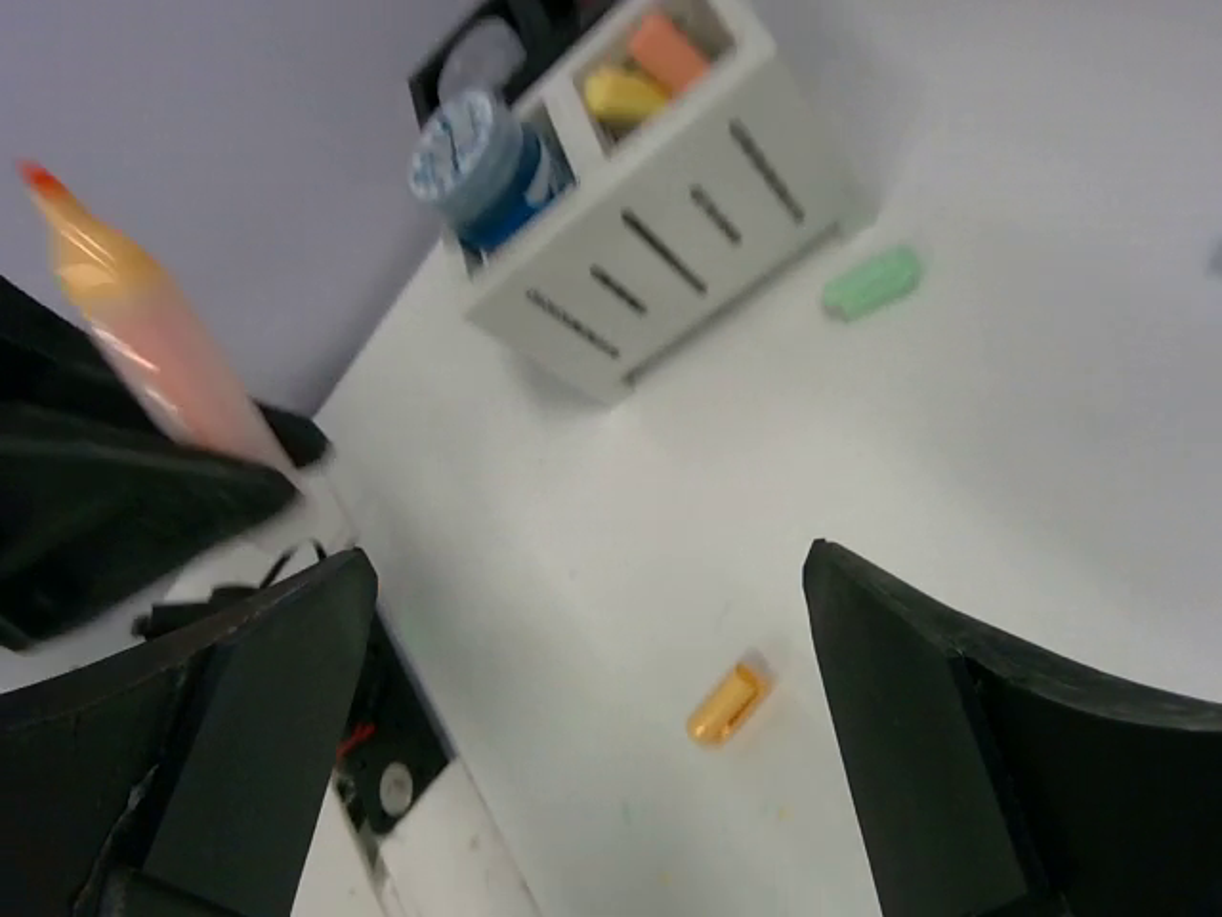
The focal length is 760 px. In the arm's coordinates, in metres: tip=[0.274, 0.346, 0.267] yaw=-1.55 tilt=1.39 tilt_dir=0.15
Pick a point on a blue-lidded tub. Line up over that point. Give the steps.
Blue-lidded tub: at (485, 167)
Going straight down, the gripper lands at: (915, 712)
Error right in the image ≈ -0.102 m
Error up in the image ≈ 0.228 m
Image right, in the arm's axes = (cos(yaw), sin(yaw)) = (cos(-1.55), sin(-1.55)) = (0.021, -1.000)
Image up, in the arm's axes = (-sin(yaw), cos(yaw)) = (1.000, 0.021)
Move = error right × image right + error up × image up = -0.102 × (0.021, -1.000) + 0.228 × (1.000, 0.021) = (0.226, 0.107) m
Goal = tip + move = (0.274, 0.346) + (0.226, 0.107) = (0.500, 0.453) m
Distance to move = √(0.226² + 0.107²) = 0.250 m
Lined up to begin with (within 0.02 m)? 0.250 ≥ 0.02, so no
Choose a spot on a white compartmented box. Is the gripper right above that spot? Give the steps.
White compartmented box: at (680, 211)
Going straight down, the gripper lands at: (915, 712)
Error right in the image ≈ -0.039 m
Error up in the image ≈ 0.220 m
Image right, in the arm's axes = (cos(yaw), sin(yaw)) = (cos(-1.55), sin(-1.55)) = (0.021, -1.000)
Image up, in the arm's axes = (-sin(yaw), cos(yaw)) = (1.000, 0.021)
Move = error right × image right + error up × image up = -0.039 × (0.021, -1.000) + 0.220 × (1.000, 0.021) = (0.219, 0.044) m
Goal = tip + move = (0.274, 0.346) + (0.219, 0.044) = (0.493, 0.390) m
Distance to move = √(0.219² + 0.044²) = 0.223 m
Lined up (within 0.02 m)? 0.223 ≥ 0.02, so no
